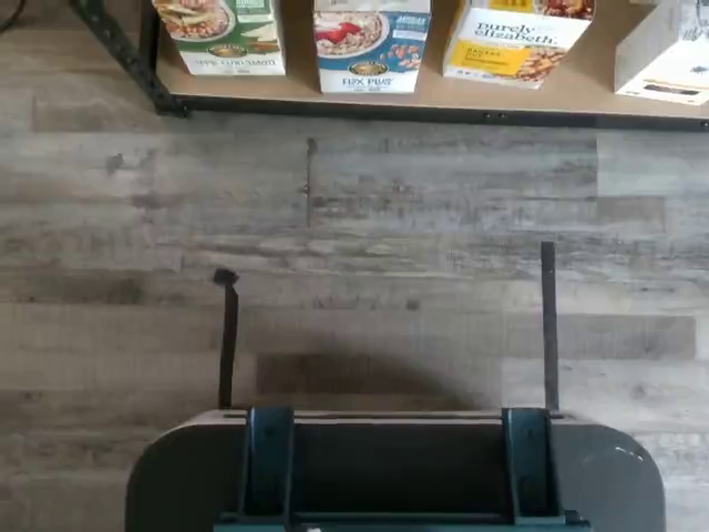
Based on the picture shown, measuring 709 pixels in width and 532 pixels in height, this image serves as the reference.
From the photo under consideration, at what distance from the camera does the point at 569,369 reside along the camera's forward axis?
0.959 meters

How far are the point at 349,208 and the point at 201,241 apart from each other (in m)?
0.219

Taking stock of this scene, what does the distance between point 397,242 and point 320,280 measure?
0.407ft

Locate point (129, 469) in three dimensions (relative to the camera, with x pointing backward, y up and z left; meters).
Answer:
(-0.944, -0.268, 0.330)

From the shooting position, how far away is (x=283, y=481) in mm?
598

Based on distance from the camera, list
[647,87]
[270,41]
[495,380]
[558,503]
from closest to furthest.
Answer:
[558,503] → [270,41] → [647,87] → [495,380]

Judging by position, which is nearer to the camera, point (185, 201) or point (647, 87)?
point (647, 87)

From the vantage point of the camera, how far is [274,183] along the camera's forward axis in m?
0.970

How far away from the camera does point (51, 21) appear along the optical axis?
983mm

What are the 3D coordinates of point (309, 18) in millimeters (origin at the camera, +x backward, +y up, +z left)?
(-905, 350, 73)

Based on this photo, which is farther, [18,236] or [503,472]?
[18,236]

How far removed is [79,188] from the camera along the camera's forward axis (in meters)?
0.967

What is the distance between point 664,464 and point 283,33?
78.9 centimetres

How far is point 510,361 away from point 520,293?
0.100m

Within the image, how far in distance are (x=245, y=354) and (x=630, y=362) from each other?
21.71 inches

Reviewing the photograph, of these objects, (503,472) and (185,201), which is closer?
(503,472)

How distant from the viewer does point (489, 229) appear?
968 mm

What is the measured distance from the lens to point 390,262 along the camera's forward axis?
3.161ft

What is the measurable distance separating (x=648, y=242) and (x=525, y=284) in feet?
0.618

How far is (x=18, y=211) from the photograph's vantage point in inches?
37.96

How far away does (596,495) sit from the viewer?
2.079 ft

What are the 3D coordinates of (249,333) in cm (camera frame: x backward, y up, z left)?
(-95.7, -7.8, 16.4)

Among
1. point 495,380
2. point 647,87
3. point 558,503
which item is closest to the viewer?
point 558,503
